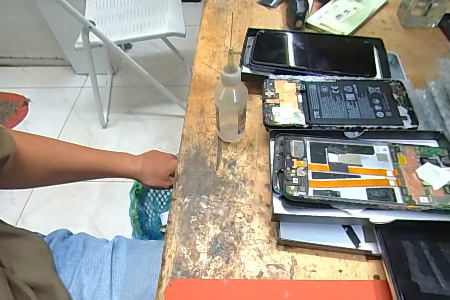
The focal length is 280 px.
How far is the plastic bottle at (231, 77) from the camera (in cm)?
28.7
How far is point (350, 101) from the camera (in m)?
0.300
